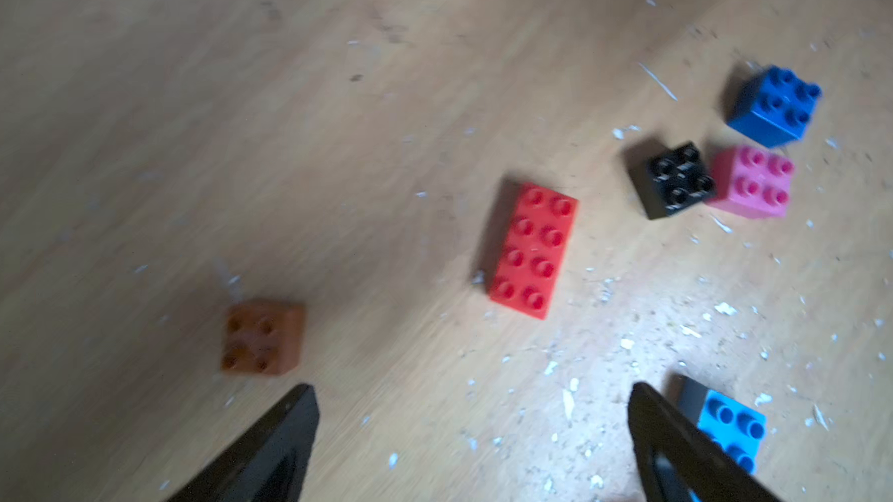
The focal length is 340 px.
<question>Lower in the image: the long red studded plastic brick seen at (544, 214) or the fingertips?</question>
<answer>the fingertips</answer>
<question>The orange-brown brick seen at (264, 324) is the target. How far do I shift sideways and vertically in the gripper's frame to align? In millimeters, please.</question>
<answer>left: 101 millimeters, down: 37 millimeters</answer>
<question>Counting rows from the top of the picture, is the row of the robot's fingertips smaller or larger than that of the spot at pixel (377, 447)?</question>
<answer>smaller</answer>
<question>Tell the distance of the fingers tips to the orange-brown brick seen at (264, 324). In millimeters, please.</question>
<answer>~125 millimeters</answer>
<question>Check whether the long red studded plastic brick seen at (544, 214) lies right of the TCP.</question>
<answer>yes</answer>
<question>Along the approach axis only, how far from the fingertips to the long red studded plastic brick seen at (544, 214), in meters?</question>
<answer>~0.098 meters</answer>
